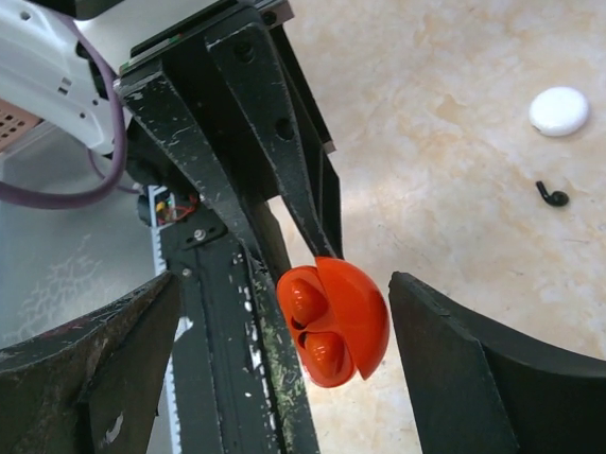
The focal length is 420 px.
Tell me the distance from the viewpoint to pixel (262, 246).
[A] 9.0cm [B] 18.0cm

B

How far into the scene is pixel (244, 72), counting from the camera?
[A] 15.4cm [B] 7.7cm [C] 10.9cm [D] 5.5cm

A

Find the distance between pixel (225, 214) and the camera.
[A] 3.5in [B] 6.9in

B

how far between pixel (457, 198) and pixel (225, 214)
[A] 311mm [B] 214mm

A

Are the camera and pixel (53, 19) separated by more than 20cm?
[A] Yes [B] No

A

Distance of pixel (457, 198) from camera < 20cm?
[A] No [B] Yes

A

